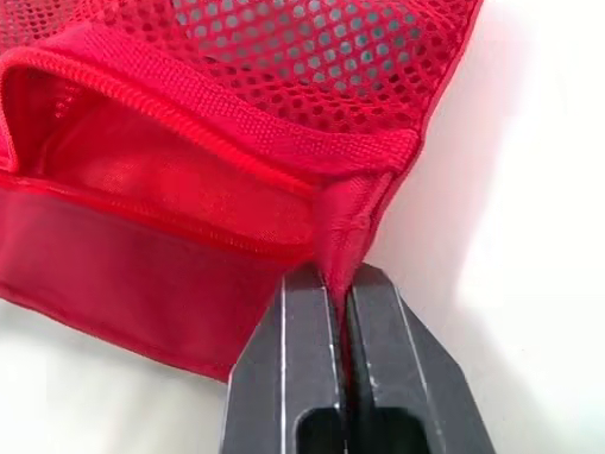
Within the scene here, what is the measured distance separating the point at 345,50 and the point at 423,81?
0.78 inches

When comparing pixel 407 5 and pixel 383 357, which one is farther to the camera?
pixel 407 5

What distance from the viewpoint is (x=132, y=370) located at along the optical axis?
10.2 cm

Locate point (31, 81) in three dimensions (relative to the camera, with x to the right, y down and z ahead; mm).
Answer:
(-63, -34, 105)

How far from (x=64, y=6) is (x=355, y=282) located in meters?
0.154

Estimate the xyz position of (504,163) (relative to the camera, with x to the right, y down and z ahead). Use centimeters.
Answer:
(5.2, -1.6, 12.3)

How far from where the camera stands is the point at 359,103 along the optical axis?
4.21 inches

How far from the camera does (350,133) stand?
4.02 inches

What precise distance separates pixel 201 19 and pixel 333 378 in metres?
0.089

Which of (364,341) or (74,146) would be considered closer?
(364,341)

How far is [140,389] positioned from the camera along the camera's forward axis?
101 mm

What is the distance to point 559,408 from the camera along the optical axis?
86 millimetres

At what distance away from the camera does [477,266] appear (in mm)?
107

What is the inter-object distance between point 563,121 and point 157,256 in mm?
112

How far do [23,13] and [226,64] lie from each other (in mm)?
106

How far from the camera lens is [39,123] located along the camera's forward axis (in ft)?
0.372

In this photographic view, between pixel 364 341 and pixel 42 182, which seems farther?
pixel 42 182

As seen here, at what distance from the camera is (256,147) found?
98 mm

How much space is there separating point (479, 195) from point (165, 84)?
0.079 m

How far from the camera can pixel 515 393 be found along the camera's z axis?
0.291 feet

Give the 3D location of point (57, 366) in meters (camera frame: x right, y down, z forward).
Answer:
(-0.061, 0.034, 0.108)
